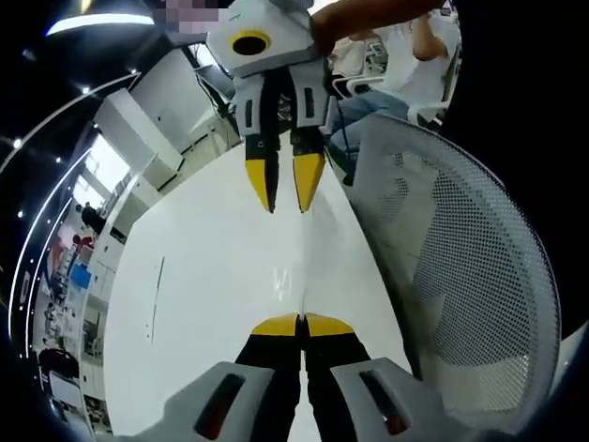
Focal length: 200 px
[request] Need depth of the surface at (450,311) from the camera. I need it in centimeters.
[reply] 16.2 cm
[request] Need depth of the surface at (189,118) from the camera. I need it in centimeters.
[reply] 359.9 cm
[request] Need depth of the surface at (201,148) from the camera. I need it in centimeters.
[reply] 363.7 cm
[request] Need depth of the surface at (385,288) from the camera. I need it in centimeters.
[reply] 24.6 cm
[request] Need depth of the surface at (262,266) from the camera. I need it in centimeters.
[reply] 36.2 cm
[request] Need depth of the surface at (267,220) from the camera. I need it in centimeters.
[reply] 43.0 cm
